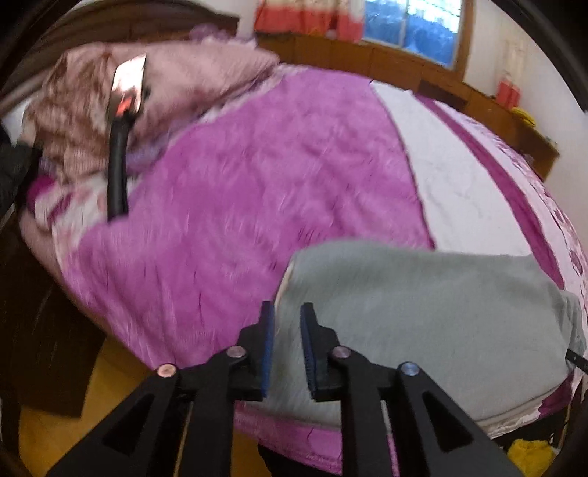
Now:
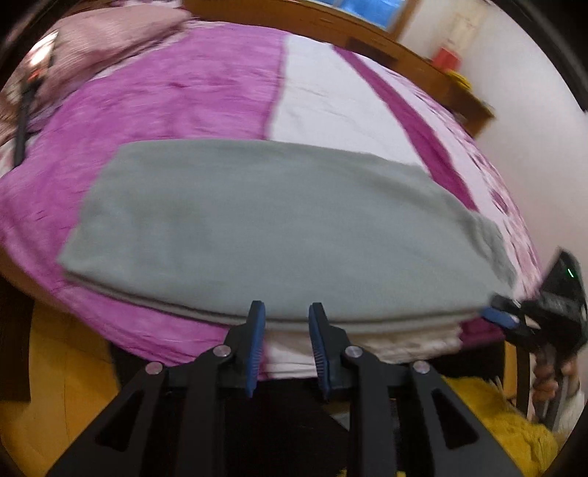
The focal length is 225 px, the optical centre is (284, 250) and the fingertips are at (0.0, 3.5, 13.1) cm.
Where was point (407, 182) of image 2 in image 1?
[526, 278]
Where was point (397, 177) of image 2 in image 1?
[521, 274]
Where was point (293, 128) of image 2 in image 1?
[444, 223]
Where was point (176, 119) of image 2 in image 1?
[342, 207]
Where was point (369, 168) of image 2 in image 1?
[506, 271]
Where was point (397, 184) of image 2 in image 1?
[521, 282]
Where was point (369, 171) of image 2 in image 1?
[506, 274]
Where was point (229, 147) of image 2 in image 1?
[419, 262]
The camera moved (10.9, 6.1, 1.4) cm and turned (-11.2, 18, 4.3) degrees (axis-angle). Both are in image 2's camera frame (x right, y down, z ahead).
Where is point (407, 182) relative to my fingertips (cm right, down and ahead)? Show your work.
Match in image 1: (526, 278)
Lens distortion: too large to triangulate
Estimated depth ≈ 25.1 cm
Right of the camera ≈ 15.9 cm
Down from the camera ≈ -8.8 cm
Offset = (right, down, depth) − fingertips = (15.9, -8.8, 25.1) − (0.0, 3.5, 13.1) = (15.9, -12.3, 12.0) cm
Would closing now pinch that exact spot? no
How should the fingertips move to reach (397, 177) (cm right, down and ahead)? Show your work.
Match in image 1: (521, 274)
Lens distortion: too large to triangulate
Estimated depth ≈ 24.9 cm
Right of the camera ≈ 14.4 cm
Down from the camera ≈ -9.3 cm
Offset = (right, down, depth) − fingertips = (14.4, -9.3, 24.9) − (0.0, 3.5, 13.1) = (14.4, -12.8, 11.8) cm
Would closing now pinch that exact spot? no
